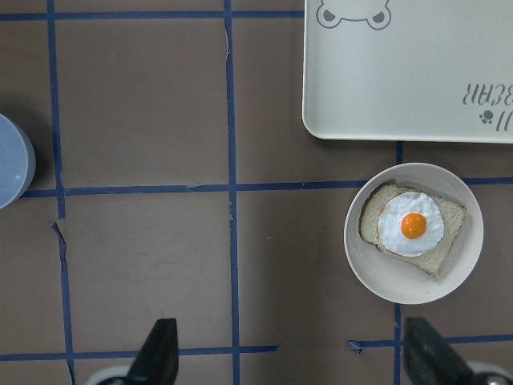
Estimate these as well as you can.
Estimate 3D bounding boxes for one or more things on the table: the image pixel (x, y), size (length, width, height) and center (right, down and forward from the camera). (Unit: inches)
white plate: [392, 280], [7.7, 7.6, 1.0], [8.7, 2.3, 20.8] in

